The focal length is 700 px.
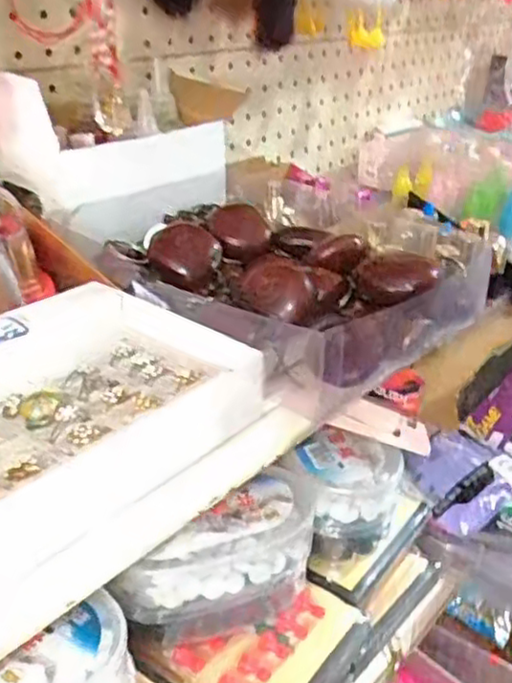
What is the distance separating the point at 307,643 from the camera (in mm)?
514

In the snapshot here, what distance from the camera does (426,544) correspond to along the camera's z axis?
65.6cm

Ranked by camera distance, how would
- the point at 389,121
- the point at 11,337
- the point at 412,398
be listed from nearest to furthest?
the point at 11,337 < the point at 412,398 < the point at 389,121

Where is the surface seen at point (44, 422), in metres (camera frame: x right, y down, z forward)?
(-0.090, 0.035, 0.302)

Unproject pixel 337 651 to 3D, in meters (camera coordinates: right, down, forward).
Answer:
(0.063, 0.238, 0.524)

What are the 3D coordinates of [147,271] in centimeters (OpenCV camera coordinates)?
(-6.7, -4.4, 44.2)

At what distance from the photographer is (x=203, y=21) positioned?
63.9cm

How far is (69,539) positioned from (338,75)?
69.1 cm

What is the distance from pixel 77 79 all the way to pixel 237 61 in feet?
0.630

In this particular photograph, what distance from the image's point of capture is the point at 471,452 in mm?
725

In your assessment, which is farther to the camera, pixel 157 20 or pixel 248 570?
pixel 157 20

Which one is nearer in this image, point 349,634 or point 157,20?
point 349,634

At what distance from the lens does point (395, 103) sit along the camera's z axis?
35.61 inches

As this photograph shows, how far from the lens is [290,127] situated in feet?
2.562

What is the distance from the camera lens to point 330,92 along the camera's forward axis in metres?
0.818

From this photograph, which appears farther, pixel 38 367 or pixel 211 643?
pixel 211 643

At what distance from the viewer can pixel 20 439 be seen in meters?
0.297

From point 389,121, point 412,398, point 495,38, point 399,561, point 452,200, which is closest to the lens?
point 412,398

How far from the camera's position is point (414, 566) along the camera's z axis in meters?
0.631

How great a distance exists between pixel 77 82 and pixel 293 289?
0.278 metres

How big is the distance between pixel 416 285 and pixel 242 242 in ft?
0.412

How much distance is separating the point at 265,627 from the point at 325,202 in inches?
16.18

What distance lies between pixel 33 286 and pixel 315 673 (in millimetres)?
333
